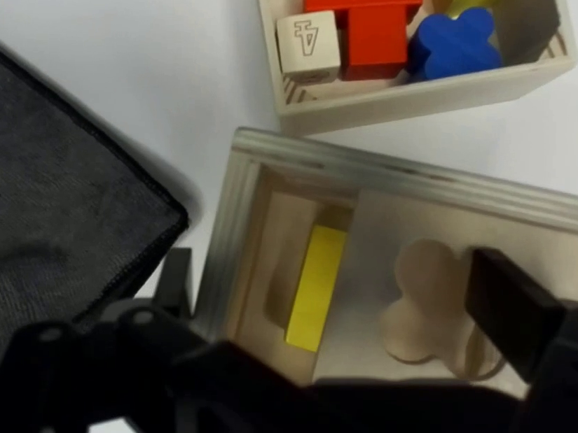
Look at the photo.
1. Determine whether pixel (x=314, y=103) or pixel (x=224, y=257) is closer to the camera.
pixel (x=224, y=257)
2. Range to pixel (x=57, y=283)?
0.268 m
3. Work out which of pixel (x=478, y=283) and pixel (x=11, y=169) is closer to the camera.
pixel (x=478, y=283)
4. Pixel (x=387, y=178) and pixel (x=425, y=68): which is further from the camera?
pixel (x=425, y=68)
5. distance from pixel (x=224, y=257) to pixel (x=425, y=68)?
0.150 m
